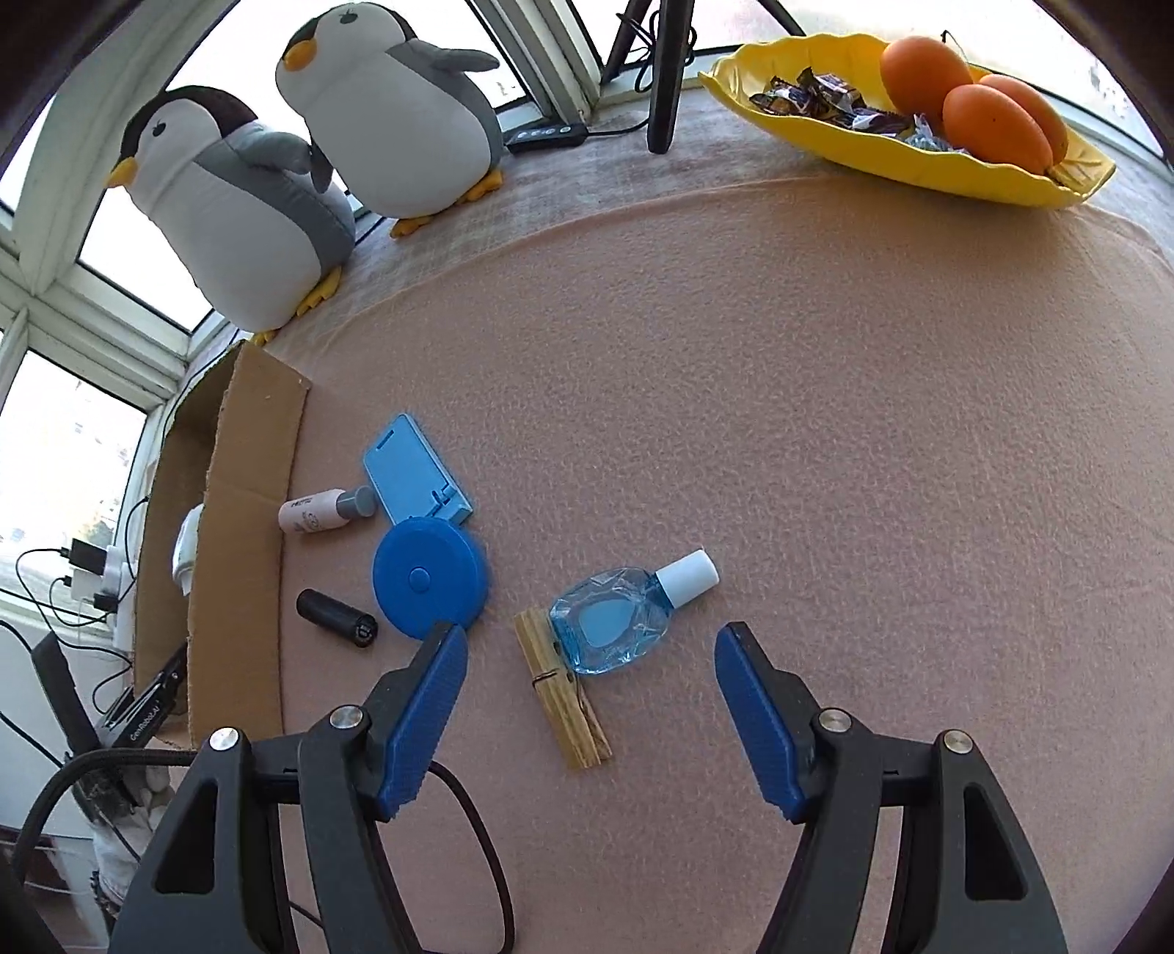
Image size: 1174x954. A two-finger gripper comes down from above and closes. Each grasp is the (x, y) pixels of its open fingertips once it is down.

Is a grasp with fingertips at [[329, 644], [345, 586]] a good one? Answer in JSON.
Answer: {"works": true}

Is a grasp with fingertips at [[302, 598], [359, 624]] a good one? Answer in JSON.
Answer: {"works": false, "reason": "finger_hits_object"}

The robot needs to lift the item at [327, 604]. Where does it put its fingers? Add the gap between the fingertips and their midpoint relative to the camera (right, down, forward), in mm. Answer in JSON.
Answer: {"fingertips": [[333, 652], [349, 580]], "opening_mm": 38, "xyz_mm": [-123, 52, 197]}

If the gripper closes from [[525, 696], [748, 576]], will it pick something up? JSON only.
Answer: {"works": true}

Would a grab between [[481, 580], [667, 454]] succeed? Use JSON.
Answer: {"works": false, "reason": "misses"}

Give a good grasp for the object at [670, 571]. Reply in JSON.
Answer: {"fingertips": [[563, 770], [652, 543]]}

